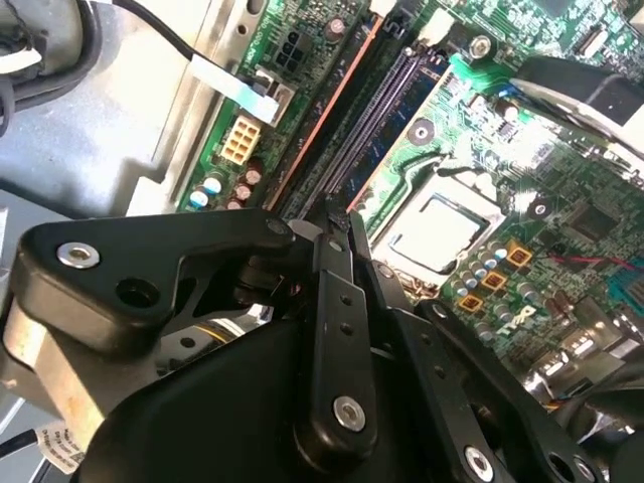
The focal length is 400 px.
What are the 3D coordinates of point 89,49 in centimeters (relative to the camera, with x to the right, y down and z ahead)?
(-9.7, -8.0, 16.5)

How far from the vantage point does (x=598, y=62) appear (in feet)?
0.53

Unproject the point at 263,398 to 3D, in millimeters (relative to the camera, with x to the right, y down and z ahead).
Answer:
(-10, 26, 66)

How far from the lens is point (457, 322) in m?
0.12

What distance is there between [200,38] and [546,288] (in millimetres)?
220

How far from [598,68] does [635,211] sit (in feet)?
0.41

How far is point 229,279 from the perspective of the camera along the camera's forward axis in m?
0.10

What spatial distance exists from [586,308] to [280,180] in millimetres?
190

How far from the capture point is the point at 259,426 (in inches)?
2.43

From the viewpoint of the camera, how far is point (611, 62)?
0.16m

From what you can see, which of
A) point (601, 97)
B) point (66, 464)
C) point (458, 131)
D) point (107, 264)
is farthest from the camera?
point (458, 131)

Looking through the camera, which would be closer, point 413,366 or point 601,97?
point 413,366

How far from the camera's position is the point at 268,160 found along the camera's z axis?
17.5cm

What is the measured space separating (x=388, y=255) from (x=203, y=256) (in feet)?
0.44

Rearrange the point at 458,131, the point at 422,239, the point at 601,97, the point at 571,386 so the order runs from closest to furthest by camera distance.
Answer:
the point at 601,97, the point at 458,131, the point at 422,239, the point at 571,386

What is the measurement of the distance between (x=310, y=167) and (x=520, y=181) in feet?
0.33

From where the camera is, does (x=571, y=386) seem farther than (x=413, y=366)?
Yes

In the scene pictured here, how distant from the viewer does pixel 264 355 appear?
7.5 centimetres

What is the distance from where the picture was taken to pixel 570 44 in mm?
156

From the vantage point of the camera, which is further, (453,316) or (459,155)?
(459,155)

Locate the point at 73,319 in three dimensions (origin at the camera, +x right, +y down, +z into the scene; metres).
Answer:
(-0.040, 0.013, 0.064)

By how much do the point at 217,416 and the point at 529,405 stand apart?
0.234 ft

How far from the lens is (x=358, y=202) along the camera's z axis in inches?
7.59
